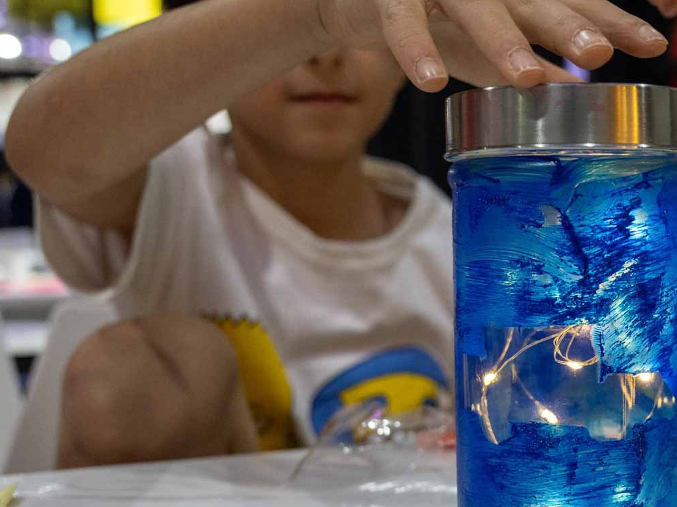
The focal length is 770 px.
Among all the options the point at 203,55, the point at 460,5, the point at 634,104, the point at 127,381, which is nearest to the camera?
the point at 634,104

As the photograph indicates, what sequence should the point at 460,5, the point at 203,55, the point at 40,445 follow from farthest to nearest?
the point at 40,445 → the point at 203,55 → the point at 460,5

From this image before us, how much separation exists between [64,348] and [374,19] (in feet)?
3.81

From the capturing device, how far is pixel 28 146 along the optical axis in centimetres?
74

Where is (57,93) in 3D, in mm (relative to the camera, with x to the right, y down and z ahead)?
(-233, -135, 701)

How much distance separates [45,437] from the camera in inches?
43.9

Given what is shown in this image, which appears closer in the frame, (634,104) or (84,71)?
(634,104)

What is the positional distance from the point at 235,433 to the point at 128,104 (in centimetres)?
39

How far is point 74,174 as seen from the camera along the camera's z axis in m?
0.76

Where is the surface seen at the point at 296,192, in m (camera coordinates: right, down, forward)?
(-0.06, -0.09, 1.12)

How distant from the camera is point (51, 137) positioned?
2.36ft

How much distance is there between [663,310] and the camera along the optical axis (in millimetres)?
393

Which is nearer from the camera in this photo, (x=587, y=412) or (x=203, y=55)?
(x=587, y=412)

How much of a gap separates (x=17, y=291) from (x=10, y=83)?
233 centimetres

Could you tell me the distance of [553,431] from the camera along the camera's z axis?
0.39 metres

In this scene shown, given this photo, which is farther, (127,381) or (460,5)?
(127,381)

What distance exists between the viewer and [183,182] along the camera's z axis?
3.47 feet

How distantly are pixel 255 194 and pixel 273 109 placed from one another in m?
0.14

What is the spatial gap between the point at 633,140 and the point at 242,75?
36 cm

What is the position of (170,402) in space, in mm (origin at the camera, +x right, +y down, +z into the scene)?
(-162, 147, 787)

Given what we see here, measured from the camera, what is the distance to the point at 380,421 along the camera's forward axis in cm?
77

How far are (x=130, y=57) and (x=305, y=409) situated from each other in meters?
0.51

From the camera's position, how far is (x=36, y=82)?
0.73m
